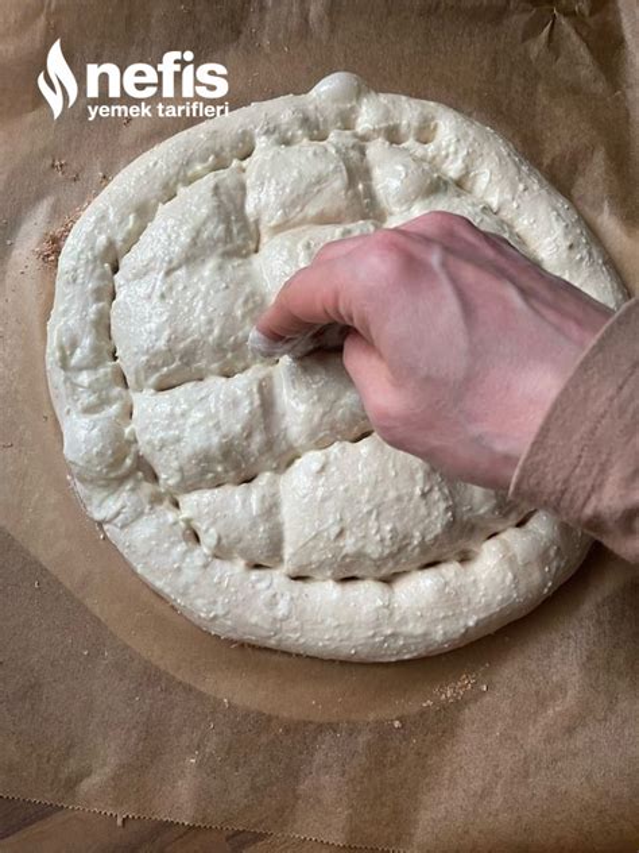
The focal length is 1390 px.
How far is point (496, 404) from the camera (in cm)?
47.4
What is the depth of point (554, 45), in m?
0.70
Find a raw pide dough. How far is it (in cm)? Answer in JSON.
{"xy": [286, 427], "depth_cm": 60.9}
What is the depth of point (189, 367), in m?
0.62
